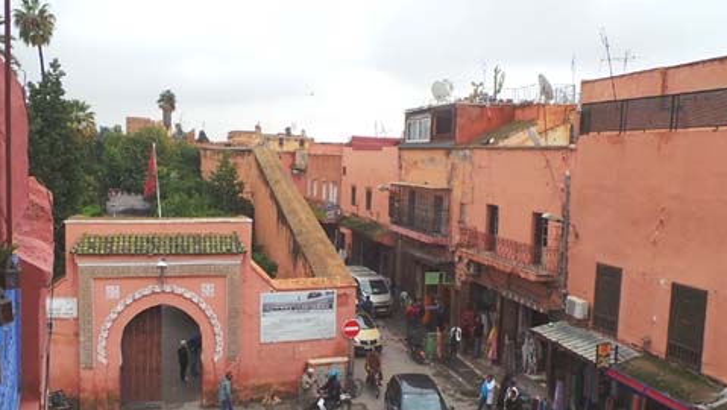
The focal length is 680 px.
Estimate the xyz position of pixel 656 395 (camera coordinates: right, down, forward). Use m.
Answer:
(5.80, 3.77, 13.55)

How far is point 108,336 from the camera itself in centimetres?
1729

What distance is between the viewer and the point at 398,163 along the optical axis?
3103 cm

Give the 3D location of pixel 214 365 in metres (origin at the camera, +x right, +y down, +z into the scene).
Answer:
(-4.00, 4.31, 18.13)

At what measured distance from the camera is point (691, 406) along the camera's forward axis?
12643mm

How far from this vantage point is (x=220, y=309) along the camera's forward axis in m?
18.0

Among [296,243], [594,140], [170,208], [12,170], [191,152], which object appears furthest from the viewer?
[191,152]

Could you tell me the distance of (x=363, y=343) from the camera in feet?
74.0

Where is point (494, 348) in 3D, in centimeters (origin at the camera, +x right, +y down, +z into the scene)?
(436, 480, 2279)

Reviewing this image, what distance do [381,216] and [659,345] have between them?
20.0m

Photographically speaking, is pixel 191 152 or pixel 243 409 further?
pixel 191 152

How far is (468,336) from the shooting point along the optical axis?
2433 cm

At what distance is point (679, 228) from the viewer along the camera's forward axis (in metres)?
14.4

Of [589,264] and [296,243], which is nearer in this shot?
[589,264]

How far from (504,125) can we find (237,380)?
1536 cm

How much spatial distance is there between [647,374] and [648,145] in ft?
16.4

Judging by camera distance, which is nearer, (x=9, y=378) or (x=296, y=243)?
(x=9, y=378)

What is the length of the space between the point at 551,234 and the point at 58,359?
13711 mm

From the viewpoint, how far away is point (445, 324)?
27409 mm

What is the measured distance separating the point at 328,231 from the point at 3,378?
3880 centimetres

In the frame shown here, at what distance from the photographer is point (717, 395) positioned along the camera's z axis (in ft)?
42.2

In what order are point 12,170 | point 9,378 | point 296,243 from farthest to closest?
point 296,243
point 12,170
point 9,378

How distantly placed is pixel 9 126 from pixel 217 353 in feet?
43.2
